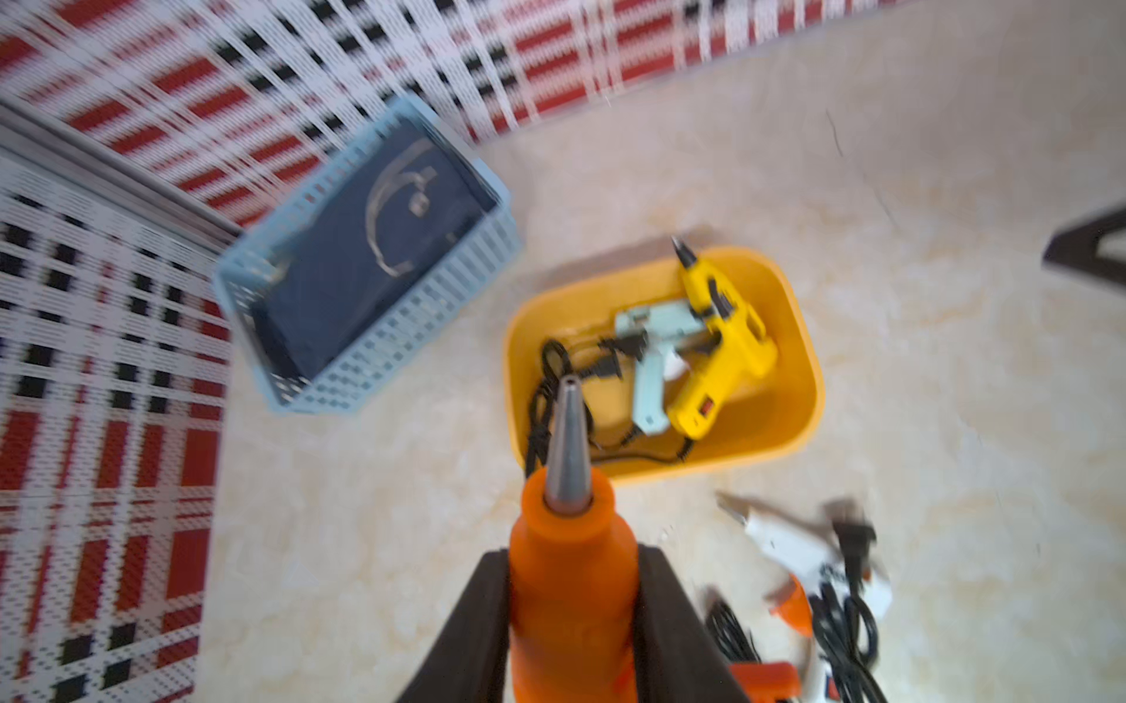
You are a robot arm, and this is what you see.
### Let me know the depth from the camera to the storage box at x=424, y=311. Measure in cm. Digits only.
40.1

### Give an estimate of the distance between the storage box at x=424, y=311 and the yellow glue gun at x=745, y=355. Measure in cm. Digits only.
30.4

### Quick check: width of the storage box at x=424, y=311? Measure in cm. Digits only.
29.2

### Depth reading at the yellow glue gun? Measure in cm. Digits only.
32.9

